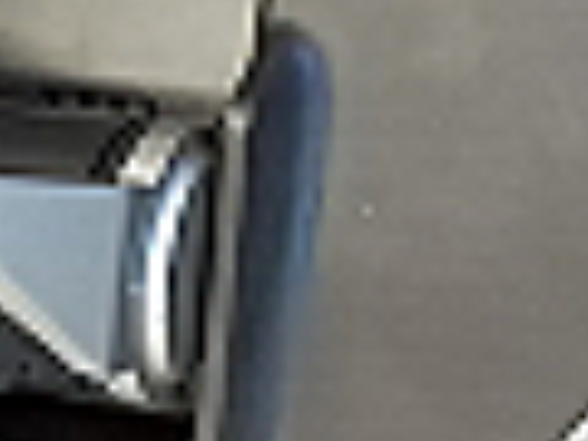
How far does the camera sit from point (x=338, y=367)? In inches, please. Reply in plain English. In this image, the depth of point (x=338, y=367) is roughly 15.9 inches.
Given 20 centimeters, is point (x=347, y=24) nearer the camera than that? no
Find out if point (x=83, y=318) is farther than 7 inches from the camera yes
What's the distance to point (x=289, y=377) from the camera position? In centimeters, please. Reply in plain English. The estimated depth of point (x=289, y=377) from the camera is 40.6 centimeters.
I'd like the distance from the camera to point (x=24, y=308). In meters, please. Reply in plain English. Measured from the camera, point (x=24, y=308) is 0.296 meters away.
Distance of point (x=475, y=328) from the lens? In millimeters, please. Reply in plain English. Point (x=475, y=328) lies at roughly 393 millimeters from the camera.
